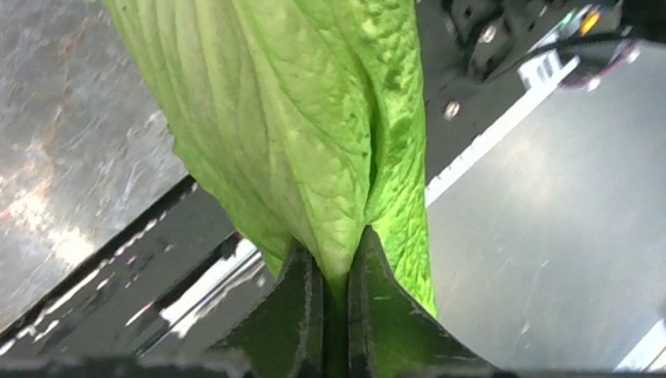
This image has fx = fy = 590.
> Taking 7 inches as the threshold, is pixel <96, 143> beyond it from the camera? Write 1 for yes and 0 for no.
1
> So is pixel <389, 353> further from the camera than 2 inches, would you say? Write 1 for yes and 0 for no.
1
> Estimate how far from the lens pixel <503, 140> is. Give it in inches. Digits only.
17.2
